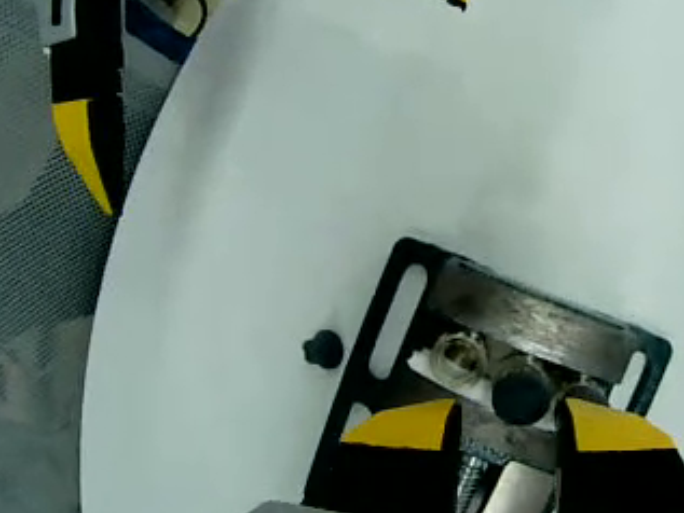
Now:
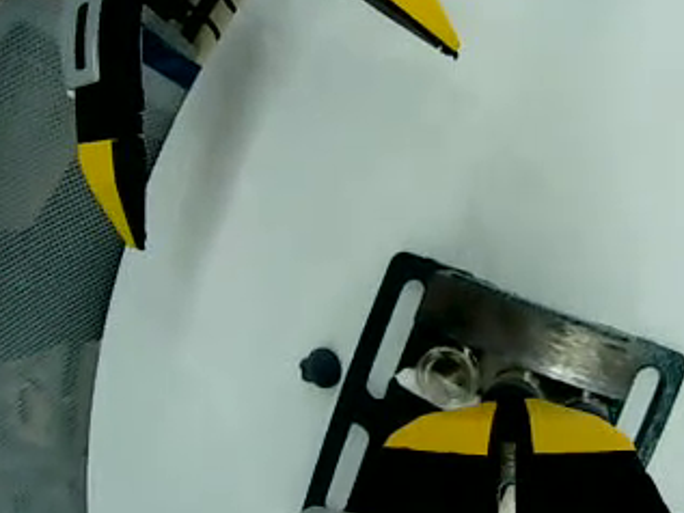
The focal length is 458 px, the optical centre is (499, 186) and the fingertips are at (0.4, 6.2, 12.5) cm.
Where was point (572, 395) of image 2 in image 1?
[573, 379]
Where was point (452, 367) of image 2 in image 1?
[458, 352]
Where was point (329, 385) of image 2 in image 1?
[332, 366]
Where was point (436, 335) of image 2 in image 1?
[442, 320]
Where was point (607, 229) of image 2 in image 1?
[602, 220]
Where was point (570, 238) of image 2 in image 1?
[567, 227]
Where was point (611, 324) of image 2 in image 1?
[606, 312]
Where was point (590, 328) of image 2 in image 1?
[588, 317]
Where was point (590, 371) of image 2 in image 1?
[588, 356]
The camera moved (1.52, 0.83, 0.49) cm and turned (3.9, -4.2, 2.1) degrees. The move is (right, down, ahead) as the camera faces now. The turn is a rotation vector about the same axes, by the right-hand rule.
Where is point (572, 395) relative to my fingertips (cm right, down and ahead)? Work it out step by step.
In image 1: (573, 379)
Lens distortion: large, but it mostly cancels out here
Corrected for the turn = (573, 379) rotated by (-3.9, 4.2, -2.1) degrees = (619, 417)
Parallax in x = 619 − 572 = 47 px
Pixels from centre = 619 − 499 = 120 px
Depth = (focal length × move right − pixels from centre × move ahead) / parallax = (458 × 1.52 − 120 × 0.49) / 47 = (696.16 − 58.8) / 47 = 637.36 / 47 = 13.6 cm
Right of the camera ≈ 2.4 cm
Down from the camera ≈ 6.8 cm
From the fingertips = (right, down, depth) − fingertips = (2.4, 6.8, 13.6) − (0.4, 6.2, 12.5) = (2.0, 0.6, 1.1) cm
Is that point where the fingertips would close? maybe
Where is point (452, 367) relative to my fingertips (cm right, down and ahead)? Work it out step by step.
In image 1: (458, 352)
Lens distortion: small
Corrected for the turn = (458, 352) rotated by (-3.9, 4.2, -2.1) degrees = (498, 388)
Parallax in x = 498 − 452 = 46 px
Pixels from centre = 498 − 499 = -1 px
Depth = (focal length × move right − pixels from centre × move ahead) / parallax = (458 × 1.52 − (-1) × 0.49) / 46 = (696.16 − (-0.49)) / 46 = 696.65 / 46 = 15.1 cm
Right of the camera ≈ -1.7 cm
Down from the camera ≈ 6.4 cm
From the fingertips = (right, down, depth) − fingertips = (-1.7, 6.4, 15.1) − (0.4, 6.2, 12.5) = (-2.1, 0.2, 2.6) cm
Is that point where the fingertips would close? no
